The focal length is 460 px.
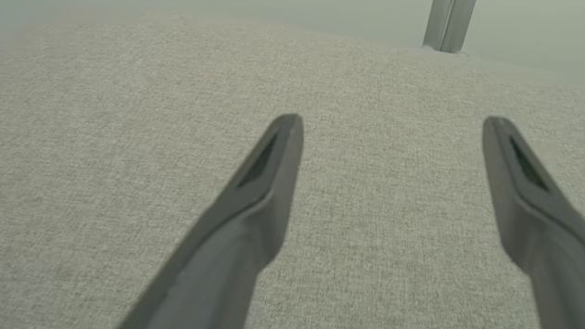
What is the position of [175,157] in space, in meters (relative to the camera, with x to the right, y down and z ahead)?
(-0.068, -0.005, 0.290)

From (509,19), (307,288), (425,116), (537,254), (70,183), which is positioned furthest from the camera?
(509,19)

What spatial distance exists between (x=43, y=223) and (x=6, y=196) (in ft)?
0.107

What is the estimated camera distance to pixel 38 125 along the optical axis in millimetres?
312

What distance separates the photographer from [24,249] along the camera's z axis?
0.787 ft

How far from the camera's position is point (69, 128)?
31.0 cm

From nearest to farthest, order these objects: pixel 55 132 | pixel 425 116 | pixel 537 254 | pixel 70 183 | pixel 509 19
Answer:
pixel 537 254 → pixel 70 183 → pixel 55 132 → pixel 425 116 → pixel 509 19

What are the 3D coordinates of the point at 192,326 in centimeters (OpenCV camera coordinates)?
(-1.3, 2.2, 6.8)

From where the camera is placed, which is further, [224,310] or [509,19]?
[509,19]

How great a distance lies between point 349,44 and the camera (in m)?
0.449

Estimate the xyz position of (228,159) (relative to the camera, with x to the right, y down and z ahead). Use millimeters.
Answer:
(-38, -4, 289)

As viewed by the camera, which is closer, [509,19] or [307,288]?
[307,288]

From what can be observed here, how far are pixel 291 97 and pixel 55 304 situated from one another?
7.63 inches

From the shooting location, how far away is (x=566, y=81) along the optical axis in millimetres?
419

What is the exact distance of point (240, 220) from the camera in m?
0.081

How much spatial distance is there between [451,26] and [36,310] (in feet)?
2.368

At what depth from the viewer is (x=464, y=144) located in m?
0.311

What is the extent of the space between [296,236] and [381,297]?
54 millimetres

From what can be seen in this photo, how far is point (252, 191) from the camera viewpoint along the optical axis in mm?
85

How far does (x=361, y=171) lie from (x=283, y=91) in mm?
105

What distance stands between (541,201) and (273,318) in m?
0.162

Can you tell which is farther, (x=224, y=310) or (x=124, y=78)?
(x=124, y=78)

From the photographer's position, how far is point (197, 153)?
293mm
